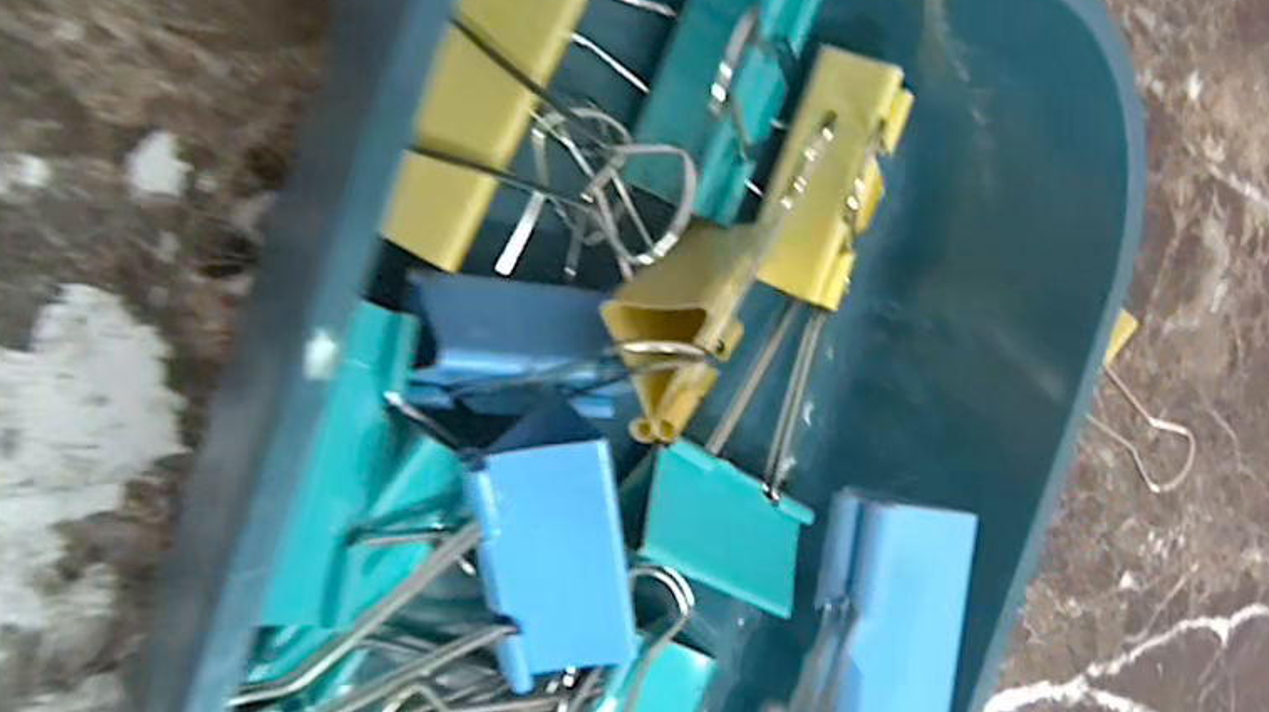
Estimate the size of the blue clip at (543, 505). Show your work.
Actual size: about 5.1 cm
Opposite edges: (529, 417), (571, 668)
Size in pixels = sqrt((571 - 529)^2 + (668 - 417)^2) = 254 px
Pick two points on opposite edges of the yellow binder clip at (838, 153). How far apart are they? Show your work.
Actual size: about 5.0 cm
Opposite edges: (789, 293), (871, 59)
Size in pixels = sqrt((871 - 789)^2 + (293 - 59)^2) = 248 px
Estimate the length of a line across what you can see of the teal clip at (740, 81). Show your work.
Actual size: about 2.7 cm
Opposite edges: (665, 50), (786, 100)
Size in pixels = sqrt((786 - 665)^2 + (100 - 50)^2) = 131 px
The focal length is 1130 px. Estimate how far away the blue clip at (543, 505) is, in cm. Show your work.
Depth = focal length * actual size / size in pixels = 1130 * 5.1 / 254 = 22.7 cm
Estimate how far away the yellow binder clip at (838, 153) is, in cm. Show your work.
Depth = focal length * actual size / size in pixels = 1130 * 5.0 / 248 = 22.8 cm
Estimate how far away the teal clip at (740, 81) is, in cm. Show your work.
Depth = focal length * actual size / size in pixels = 1130 * 2.7 / 131 = 23.3 cm
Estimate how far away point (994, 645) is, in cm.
24.2
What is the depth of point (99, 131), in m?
0.177
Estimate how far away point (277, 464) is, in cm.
13.8
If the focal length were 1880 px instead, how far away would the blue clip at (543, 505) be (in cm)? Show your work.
Depth = focal length * actual size / size in pixels = 1880 * 5.1 / 254 = 37.7 cm
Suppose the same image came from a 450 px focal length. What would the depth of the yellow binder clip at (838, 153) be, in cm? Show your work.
Depth = focal length * actual size / size in pixels = 450 * 5.0 / 248 = 9.1 cm
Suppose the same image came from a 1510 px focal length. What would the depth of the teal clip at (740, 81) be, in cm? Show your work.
Depth = focal length * actual size / size in pixels = 1510 * 2.7 / 131 = 31.1 cm
